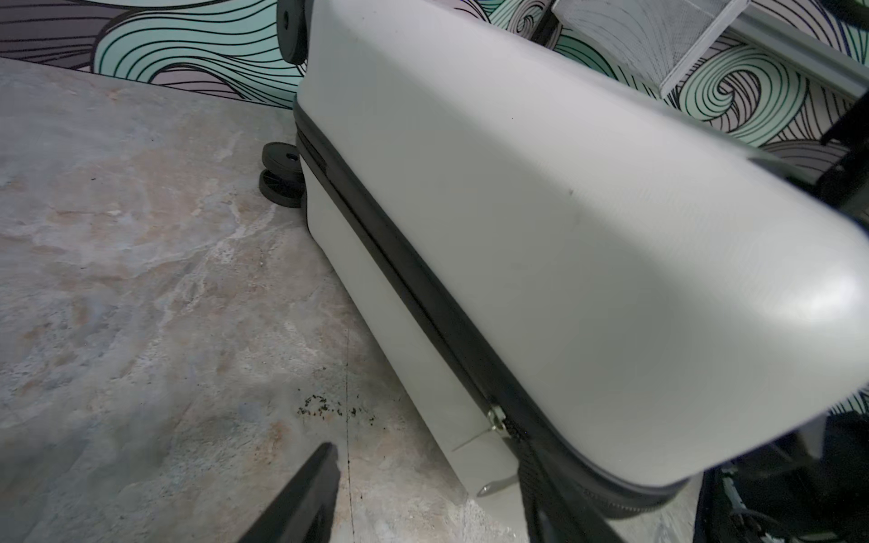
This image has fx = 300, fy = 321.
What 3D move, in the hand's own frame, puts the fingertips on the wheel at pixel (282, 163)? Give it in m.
0.152 meters left, 0.043 meters up, 0.267 meters forward
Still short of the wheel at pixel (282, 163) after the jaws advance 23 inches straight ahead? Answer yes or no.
no
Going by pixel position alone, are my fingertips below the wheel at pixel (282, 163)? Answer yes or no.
yes
